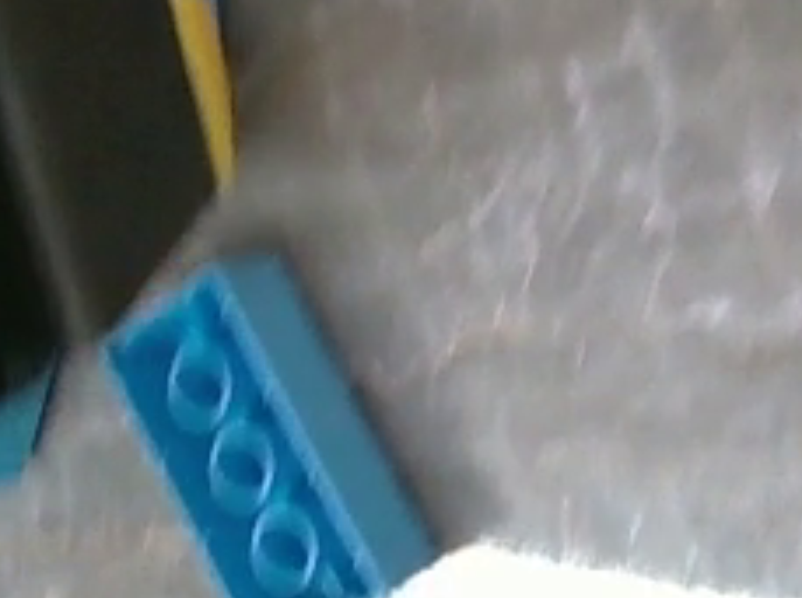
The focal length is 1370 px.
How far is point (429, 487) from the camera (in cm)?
24.6
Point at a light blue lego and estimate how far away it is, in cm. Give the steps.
Location: (288, 484)
Edges: (177, 496), (355, 399)
Apparent size = √((355 - 177)² + (496 - 399)²) = 203 px
Real size ≈ 3.7 cm
Distance from the camera = focal length · real size / apparent size = 1370 · 3.7 / 203 = 25.0 cm
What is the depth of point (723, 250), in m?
0.218
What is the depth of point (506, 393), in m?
0.237
